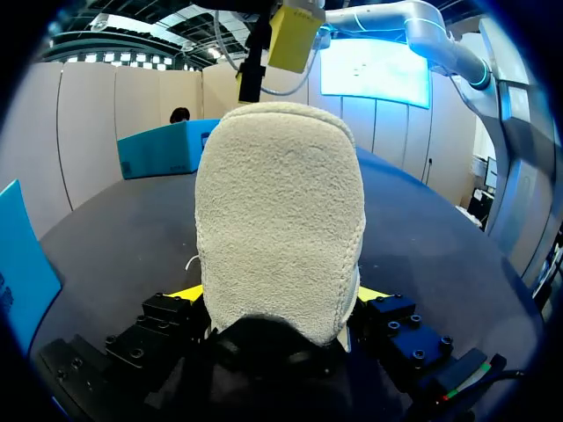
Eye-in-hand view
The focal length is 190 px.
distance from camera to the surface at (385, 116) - 64.6 in
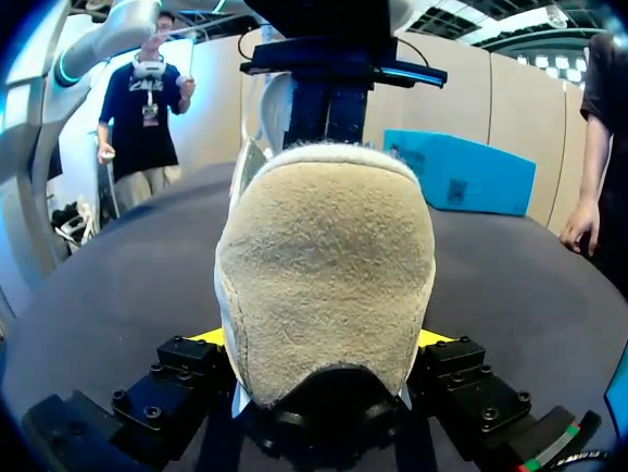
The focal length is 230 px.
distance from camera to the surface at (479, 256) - 9.2 in
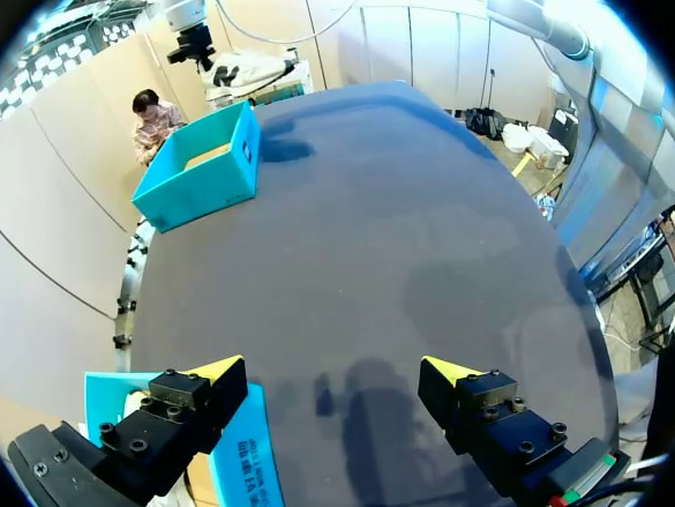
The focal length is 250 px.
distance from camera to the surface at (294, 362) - 12.9 in
